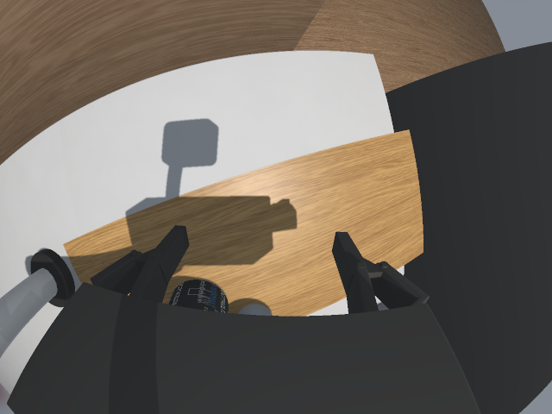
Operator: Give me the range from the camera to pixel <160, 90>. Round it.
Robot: 20 centimetres
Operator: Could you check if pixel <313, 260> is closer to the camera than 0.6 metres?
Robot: Yep
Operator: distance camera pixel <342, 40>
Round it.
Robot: 89 centimetres
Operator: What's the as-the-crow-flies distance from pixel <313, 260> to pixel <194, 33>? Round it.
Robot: 49 centimetres
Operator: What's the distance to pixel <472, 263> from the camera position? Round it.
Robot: 37 centimetres
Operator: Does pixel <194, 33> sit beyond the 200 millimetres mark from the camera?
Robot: Yep
